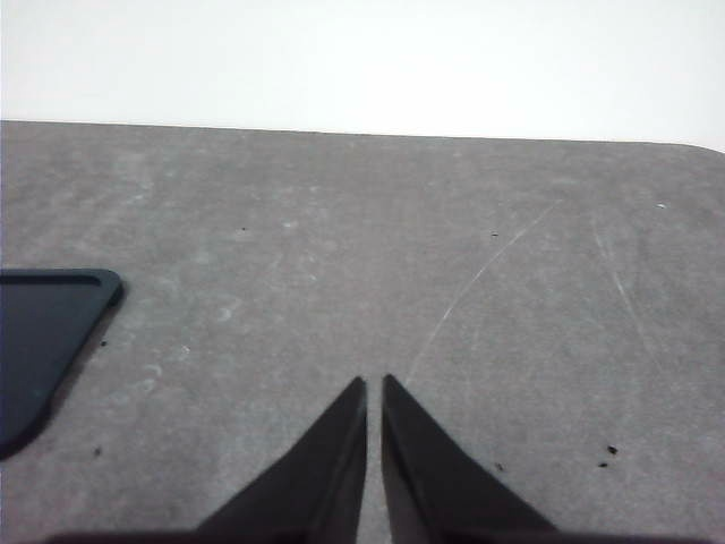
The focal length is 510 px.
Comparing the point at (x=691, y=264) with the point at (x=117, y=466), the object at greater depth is the point at (x=691, y=264).
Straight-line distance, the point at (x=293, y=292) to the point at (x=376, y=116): 40 cm.
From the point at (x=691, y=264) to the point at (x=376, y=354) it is 31 cm.
